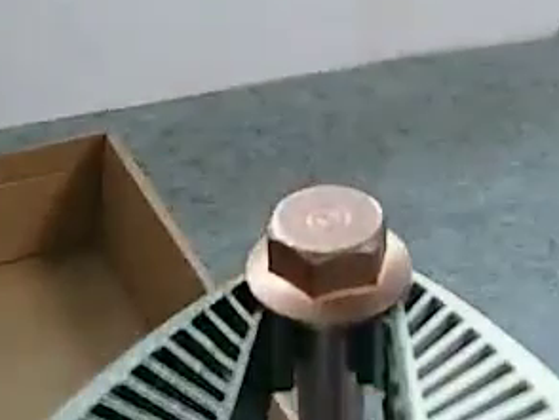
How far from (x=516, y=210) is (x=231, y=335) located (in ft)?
1.442

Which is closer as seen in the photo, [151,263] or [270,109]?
[151,263]

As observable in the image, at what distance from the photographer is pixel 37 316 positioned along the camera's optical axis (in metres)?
0.391

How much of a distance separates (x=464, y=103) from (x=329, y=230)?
513 millimetres

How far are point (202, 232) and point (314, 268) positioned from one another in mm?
343

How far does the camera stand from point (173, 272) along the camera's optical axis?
375 mm

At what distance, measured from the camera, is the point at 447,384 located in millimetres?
97

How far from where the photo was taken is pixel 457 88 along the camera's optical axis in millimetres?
619

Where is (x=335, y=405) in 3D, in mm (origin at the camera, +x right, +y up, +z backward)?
(8, -28, -126)

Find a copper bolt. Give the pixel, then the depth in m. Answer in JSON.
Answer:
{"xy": [324, 352], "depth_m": 0.118}

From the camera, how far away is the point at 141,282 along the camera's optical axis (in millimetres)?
401

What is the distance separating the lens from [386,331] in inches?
4.38

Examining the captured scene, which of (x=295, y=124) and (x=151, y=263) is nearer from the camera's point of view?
(x=151, y=263)

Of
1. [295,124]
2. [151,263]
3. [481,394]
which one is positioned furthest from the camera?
[295,124]

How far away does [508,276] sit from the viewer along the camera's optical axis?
0.477 m

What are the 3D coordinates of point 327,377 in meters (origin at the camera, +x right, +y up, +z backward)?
(0.007, -0.023, -0.122)

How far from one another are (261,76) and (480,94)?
0.162 meters

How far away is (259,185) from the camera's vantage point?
1.607ft
